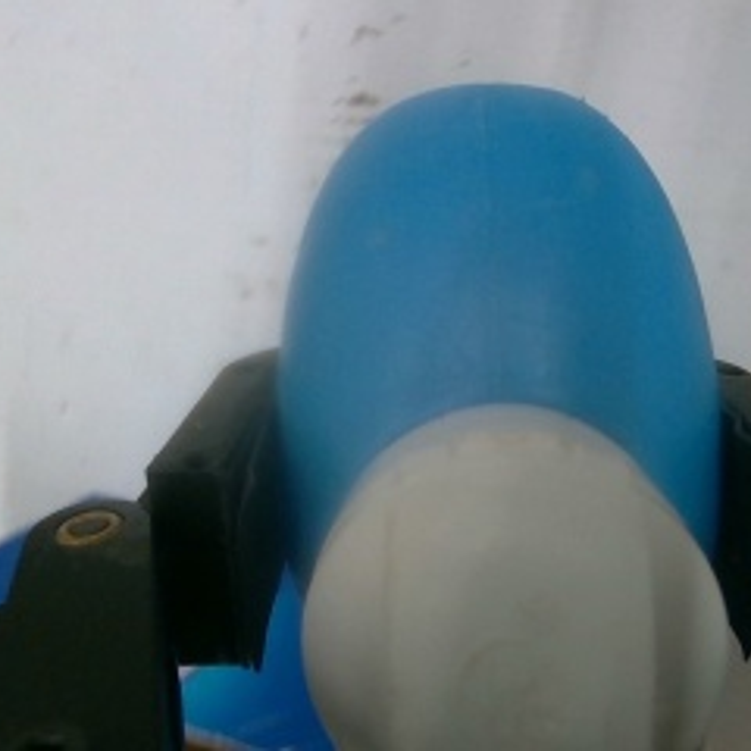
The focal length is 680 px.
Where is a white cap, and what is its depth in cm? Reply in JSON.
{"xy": [517, 614], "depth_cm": 5.8}
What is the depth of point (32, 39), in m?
0.389
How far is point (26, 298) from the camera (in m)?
0.422
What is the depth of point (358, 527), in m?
0.063
